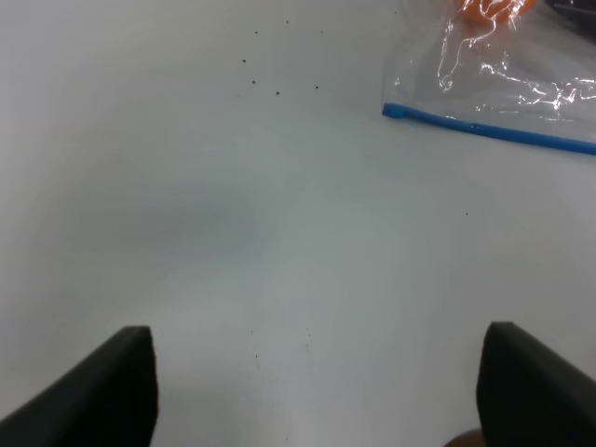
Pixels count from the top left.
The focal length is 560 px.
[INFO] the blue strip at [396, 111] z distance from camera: 282 millimetres.
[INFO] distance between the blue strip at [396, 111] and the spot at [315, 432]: 156 millimetres.
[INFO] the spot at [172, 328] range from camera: 250 millimetres.
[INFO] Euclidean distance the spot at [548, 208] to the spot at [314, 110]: 123 millimetres.
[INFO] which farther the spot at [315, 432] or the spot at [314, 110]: The spot at [314, 110].
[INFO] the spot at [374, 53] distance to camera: 289 millimetres.
